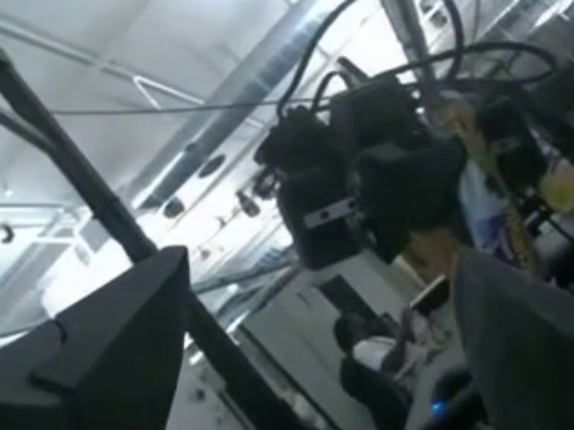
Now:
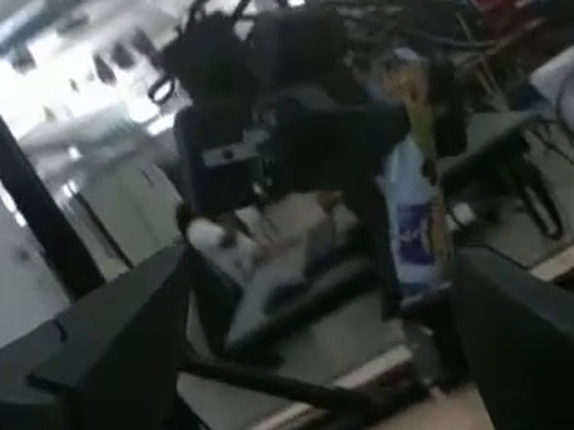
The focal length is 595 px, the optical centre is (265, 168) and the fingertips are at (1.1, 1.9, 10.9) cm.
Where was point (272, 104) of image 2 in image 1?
[355, 166]
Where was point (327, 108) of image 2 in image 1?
[398, 156]
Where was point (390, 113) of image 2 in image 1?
[450, 147]
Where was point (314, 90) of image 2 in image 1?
[387, 146]
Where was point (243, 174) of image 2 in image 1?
[341, 229]
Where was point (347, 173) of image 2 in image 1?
[430, 210]
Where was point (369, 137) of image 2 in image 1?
[439, 174]
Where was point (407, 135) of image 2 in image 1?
[467, 161]
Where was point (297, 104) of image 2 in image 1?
[372, 159]
